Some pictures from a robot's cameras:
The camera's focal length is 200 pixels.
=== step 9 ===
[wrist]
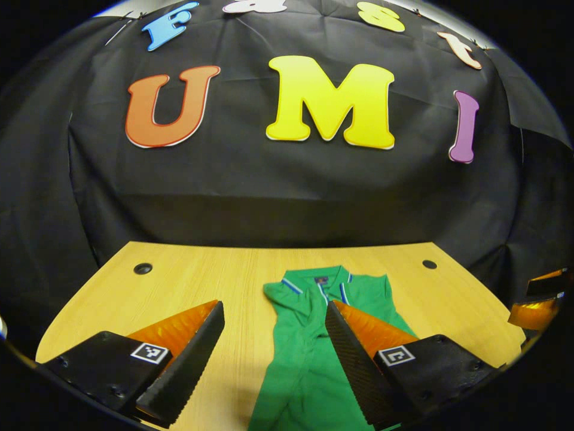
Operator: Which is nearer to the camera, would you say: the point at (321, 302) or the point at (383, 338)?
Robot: The point at (383, 338)
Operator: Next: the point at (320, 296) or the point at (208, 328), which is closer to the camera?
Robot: The point at (208, 328)
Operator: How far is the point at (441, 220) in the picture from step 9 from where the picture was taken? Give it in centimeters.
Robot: 53.7 centimetres
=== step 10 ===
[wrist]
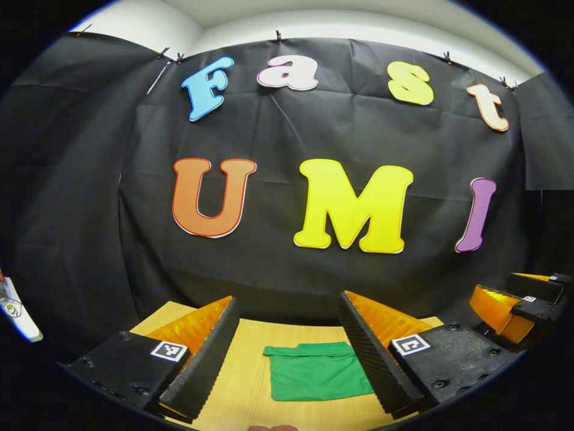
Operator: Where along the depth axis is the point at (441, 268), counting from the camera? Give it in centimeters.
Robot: 51.9 centimetres
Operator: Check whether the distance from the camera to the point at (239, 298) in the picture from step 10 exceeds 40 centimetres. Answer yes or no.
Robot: Yes
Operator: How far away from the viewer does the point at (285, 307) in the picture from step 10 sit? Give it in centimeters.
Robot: 56.6 centimetres
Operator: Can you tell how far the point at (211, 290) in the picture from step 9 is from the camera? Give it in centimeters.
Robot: 34.7 centimetres
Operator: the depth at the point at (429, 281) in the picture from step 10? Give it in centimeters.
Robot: 53.8 centimetres
